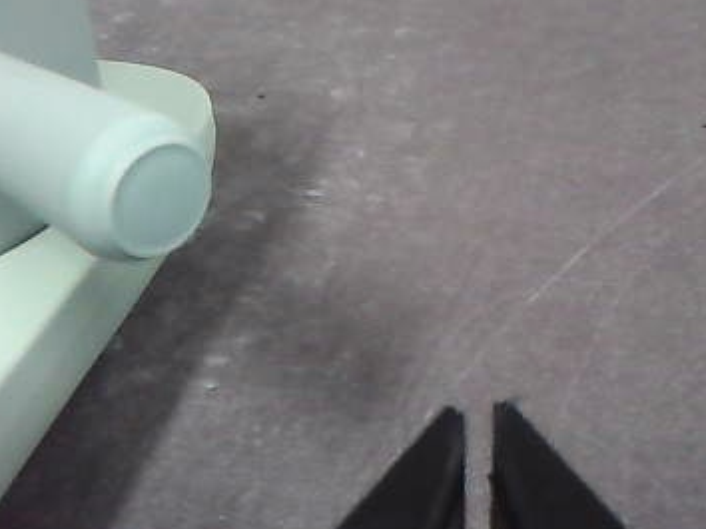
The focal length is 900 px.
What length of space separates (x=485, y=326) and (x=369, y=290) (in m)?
0.046

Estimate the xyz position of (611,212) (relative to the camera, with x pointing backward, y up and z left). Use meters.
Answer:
(-0.363, 0.021, -0.107)

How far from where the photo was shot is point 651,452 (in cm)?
26.3

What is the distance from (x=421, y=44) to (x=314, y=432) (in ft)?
0.950

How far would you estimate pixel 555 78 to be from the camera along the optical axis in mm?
466

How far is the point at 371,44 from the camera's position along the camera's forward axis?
0.507 m

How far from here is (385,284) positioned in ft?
1.097

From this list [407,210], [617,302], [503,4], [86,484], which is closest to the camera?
[86,484]

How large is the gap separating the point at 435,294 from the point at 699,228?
0.377 ft

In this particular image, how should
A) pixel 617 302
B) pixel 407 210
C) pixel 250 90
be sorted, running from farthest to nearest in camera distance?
1. pixel 250 90
2. pixel 407 210
3. pixel 617 302

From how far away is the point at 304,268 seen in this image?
0.345 m

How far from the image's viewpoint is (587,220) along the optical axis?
1.182ft

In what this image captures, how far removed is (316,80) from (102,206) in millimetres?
306

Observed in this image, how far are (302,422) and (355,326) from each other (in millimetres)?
46

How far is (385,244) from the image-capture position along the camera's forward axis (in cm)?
35.4

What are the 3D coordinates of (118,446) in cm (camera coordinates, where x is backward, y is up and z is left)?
(-28.1, -5.3, 6.8)

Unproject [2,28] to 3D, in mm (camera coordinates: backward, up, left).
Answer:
(-240, 60, 88)

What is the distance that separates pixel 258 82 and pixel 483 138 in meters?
0.128

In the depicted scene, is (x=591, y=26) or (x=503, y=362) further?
(x=591, y=26)

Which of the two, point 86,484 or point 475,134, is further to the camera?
point 475,134

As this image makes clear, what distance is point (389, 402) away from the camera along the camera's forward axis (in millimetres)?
287

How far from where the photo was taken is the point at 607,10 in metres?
0.539
